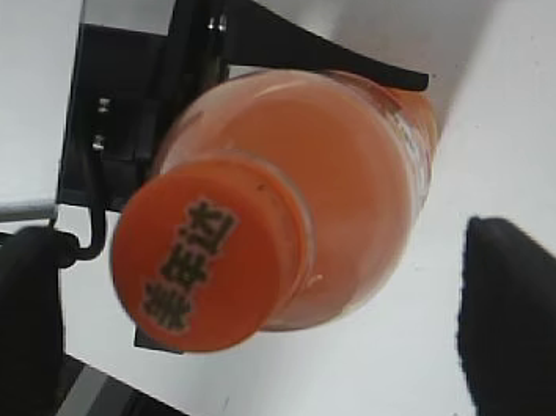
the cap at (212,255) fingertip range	1 cm
